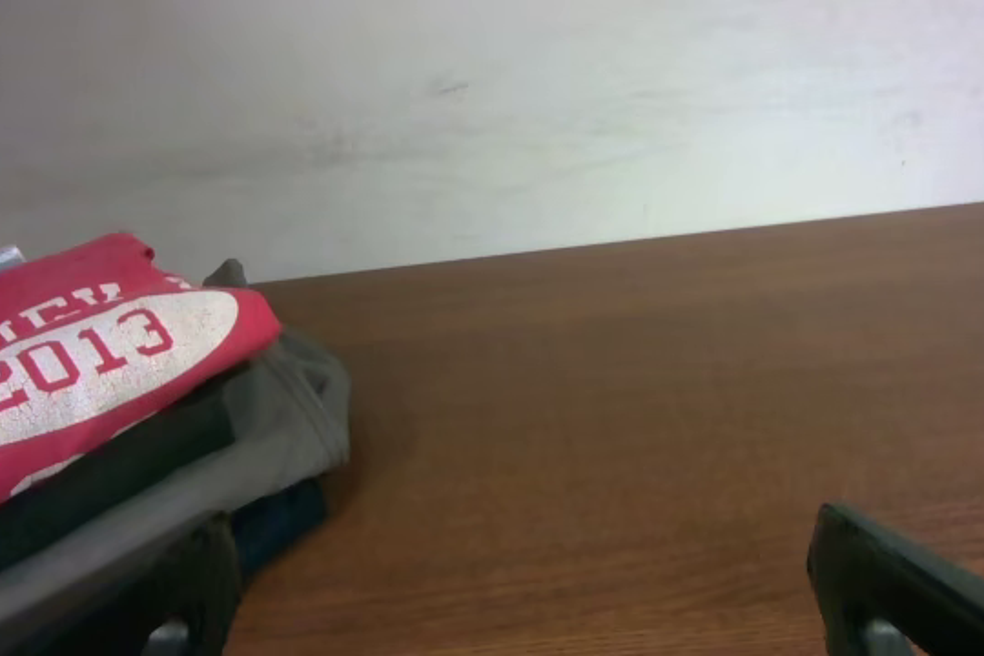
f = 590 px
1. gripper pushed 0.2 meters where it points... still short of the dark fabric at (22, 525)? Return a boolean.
false
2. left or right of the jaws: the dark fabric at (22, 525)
left
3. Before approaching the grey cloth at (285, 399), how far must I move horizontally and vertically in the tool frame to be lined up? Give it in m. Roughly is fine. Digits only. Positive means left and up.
[0.13, -0.11]
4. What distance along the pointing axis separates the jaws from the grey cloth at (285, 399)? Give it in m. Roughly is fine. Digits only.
0.20
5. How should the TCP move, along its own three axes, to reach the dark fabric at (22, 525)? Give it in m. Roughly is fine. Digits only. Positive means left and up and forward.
[0.21, -0.11, 0.11]
